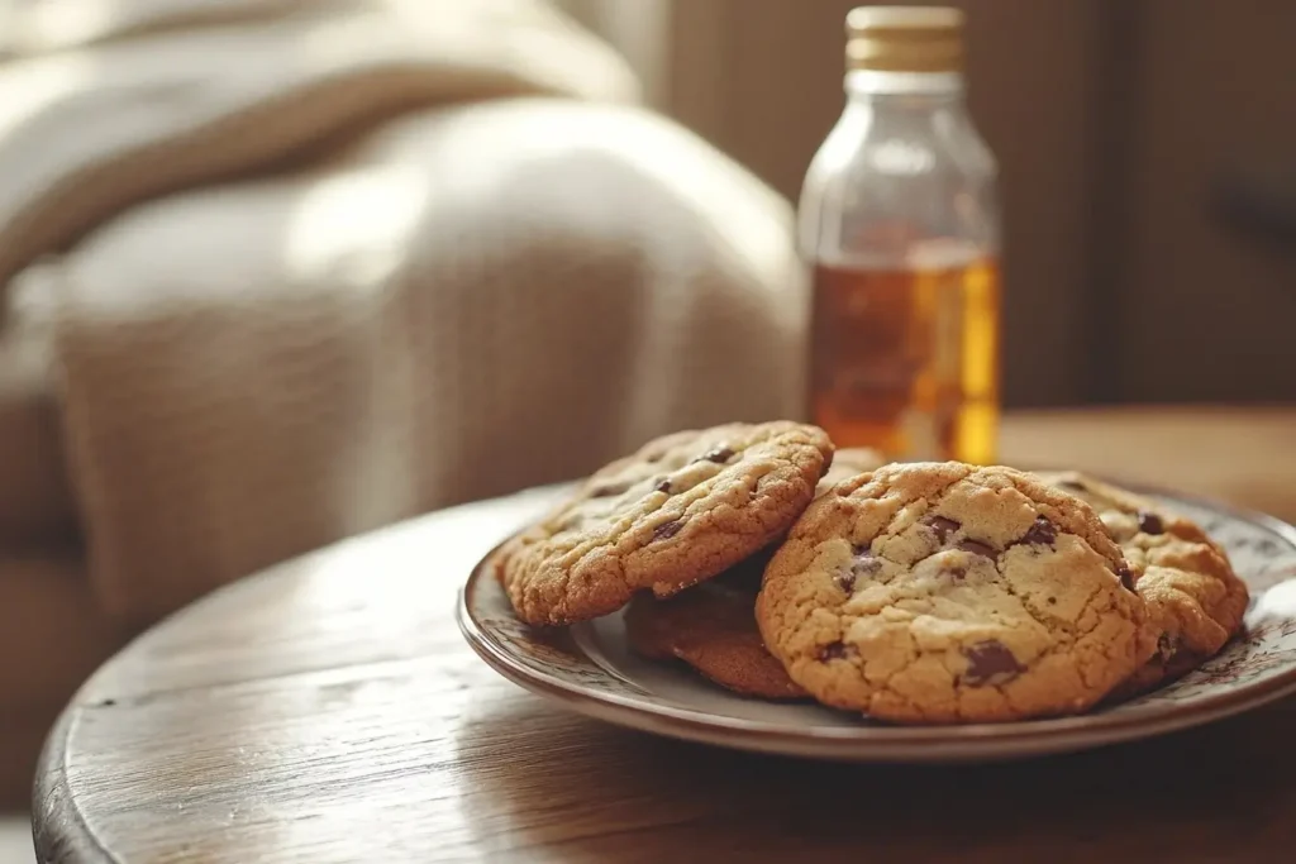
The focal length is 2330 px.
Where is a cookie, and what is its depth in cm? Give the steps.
Position in the image: (951, 598)
Endpoints: (763, 587), (1144, 614)
Apparent size = √((1144 − 763)² + (614 − 587)²) = 382 px
Real size ≈ 7.9 cm
Depth = focal length × real size ÷ apparent size = 2330 × 7.9 ÷ 382 = 48.2 cm
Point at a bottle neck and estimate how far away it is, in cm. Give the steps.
Position in the image: (905, 89)
Endpoints: (846, 86), (962, 91)
Apparent size = √((962 − 846)² + (91 − 86)²) = 116 px
Real size ≈ 3.6 cm
Depth = focal length × real size ÷ apparent size = 2330 × 3.6 ÷ 116 = 72.3 cm
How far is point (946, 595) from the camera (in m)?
0.486
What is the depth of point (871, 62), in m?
0.697
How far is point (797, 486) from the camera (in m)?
0.505
